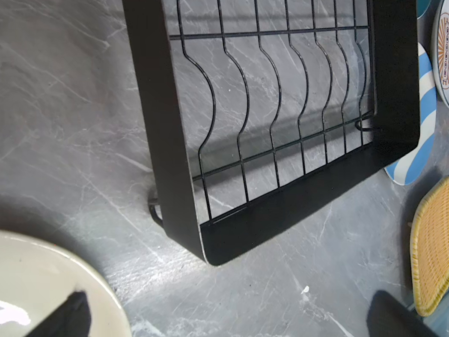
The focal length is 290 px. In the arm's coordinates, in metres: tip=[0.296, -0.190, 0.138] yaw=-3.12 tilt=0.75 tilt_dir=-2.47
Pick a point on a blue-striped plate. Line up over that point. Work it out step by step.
Blue-striped plate: at (405, 171)
Spot straight below the gripper: (116, 218)
Error right in the image ~ 0.429 m
Error up in the image ~ -0.003 m
Image right, in the arm's axes = (cos(yaw), sin(yaw)) = (cos(-3.12), sin(-3.12)) = (-1.000, -0.022)
Image up, in the arm's axes = (-sin(yaw), cos(yaw)) = (0.022, -1.000)
Move = error right * image right + error up * image up = 0.429 * (-1.000, -0.022) + (-0.003) * (0.022, -1.000) = (-0.429, -0.006) m
New position = tip + move = (0.296, -0.190) + (-0.429, -0.006) = (-0.133, -0.196) m
Distance to move = sqrt((-0.429)**2 + (-0.006)**2) = 0.429 m
Lined up already (within 0.02 m)? 0.429 >= 0.02, so no
